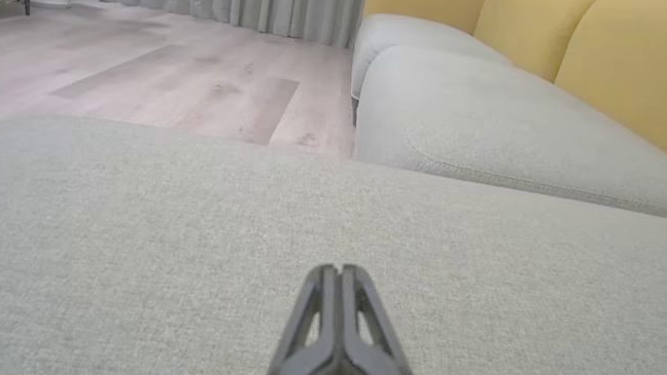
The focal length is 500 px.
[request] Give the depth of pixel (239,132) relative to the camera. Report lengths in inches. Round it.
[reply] ~65 inches
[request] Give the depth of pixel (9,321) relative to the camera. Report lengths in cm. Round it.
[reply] ~22 centimeters
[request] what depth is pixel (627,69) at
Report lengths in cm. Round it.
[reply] ~126 centimeters
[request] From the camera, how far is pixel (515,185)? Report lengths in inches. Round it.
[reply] ~27 inches
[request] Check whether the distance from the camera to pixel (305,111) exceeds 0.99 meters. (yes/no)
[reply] yes
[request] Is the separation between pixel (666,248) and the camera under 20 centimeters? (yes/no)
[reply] no
